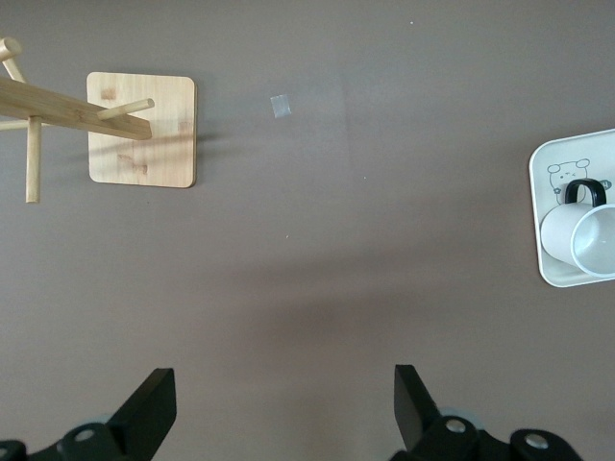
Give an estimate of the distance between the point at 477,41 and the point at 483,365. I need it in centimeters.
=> Somewhere around 48.3 cm.
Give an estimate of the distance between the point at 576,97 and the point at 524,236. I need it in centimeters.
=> Somewhere around 20.6 cm.
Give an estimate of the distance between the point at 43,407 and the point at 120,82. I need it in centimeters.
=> Somewhere around 55.6 cm.
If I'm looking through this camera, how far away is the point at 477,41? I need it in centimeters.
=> It's roughly 51.4 cm from the lens.
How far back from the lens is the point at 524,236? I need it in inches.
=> It's 21.8 in away.
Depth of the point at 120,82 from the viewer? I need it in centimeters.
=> Looks like 53.6 cm.
